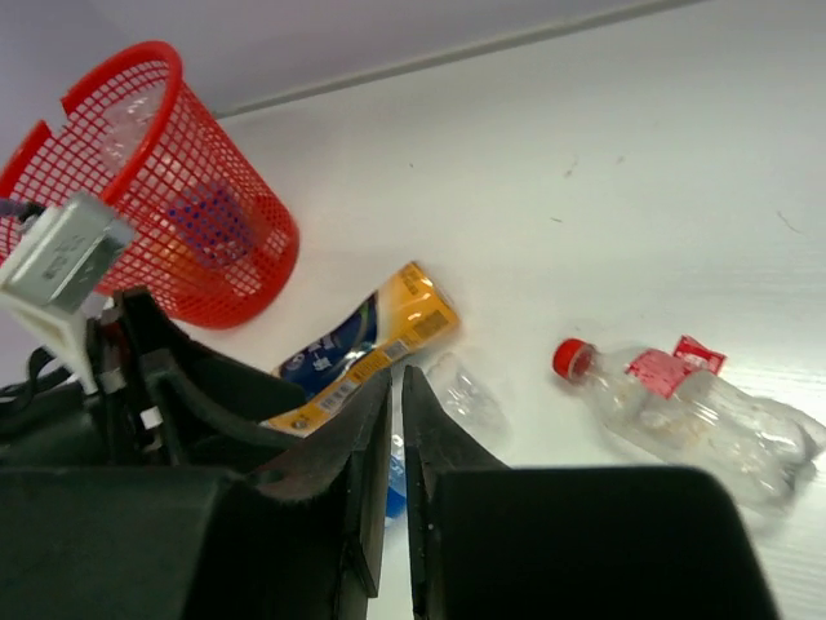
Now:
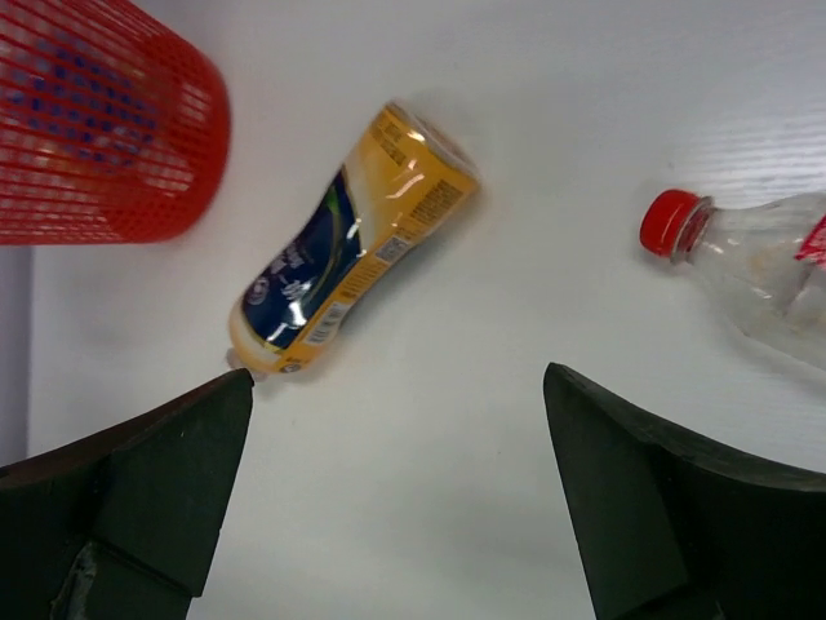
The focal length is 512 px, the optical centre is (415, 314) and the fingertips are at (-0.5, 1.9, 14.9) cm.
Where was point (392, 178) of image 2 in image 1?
[407, 302]
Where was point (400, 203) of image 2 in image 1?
[409, 319]
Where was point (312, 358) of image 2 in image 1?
[317, 420]
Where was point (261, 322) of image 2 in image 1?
[292, 382]
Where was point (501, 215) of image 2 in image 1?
[469, 343]
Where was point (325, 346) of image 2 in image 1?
[330, 413]
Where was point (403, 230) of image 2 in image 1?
[406, 337]
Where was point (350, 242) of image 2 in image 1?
[369, 339]
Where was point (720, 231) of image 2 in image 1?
[599, 367]
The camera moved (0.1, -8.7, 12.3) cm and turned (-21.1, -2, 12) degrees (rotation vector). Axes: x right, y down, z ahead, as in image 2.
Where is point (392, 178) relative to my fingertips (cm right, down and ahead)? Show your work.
Same point in image 1: (407, 302)
Lens distortion: small
Corrected for the turn = (407, 302) rotated by (21.1, 2, -12) degrees = (402, 104)
Parallax in y = 104 - 178 = -74 px
Pixels from centre = 104 - 314 = -210 px
Depth = (focal length · move down - pixels from centre · move ahead) / parallax = (512 · (-8.7) - (-210) · 12.3) / (-74) = (-4454.4 - (-2583)) / (-74) = -1871.4 / (-74) = 25.3 cm
Right of the camera = (x - centre x) · depth / focal length = (392 - 415) · 25.3 / 512 = -1.1 cm
Down from the camera = (y - centre y) · depth / focal length = (178 - 314) · 25.3 / 512 = -6.7 cm
Offset = (right, down, depth) - fingertips = (-1.1, -6.7, 25.3) - (-0.5, 1.9, 14.9) = (-0.6, -8.6, 10.4) cm
Between the fingers? no
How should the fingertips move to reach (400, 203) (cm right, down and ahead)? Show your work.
Same point in image 1: (409, 319)
Lens distortion: small
Corrected for the turn = (409, 319) rotated by (21.1, 2, -12) degrees = (408, 123)
Parallax in y = 123 - 203 = -80 px
Pixels from centre = 123 - 314 = -191 px
Depth = (focal length · move down - pixels from centre · move ahead) / parallax = (512 · (-8.7) - (-191) · 12.3) / (-80) = (-4454.4 - (-2349.3)) / (-80) = -2105.1 / (-80) = 26.3 cm
Right of the camera = (x - centre x) · depth / focal length = (400 - 415) · 26.3 / 512 = -0.8 cm
Down from the camera = (y - centre y) · depth / focal length = (203 - 314) · 26.3 / 512 = -5.7 cm
Offset = (right, down, depth) - fingertips = (-0.8, -5.7, 26.3) - (-0.5, 1.9, 14.9) = (-0.3, -7.6, 11.4) cm
Between the fingers? no
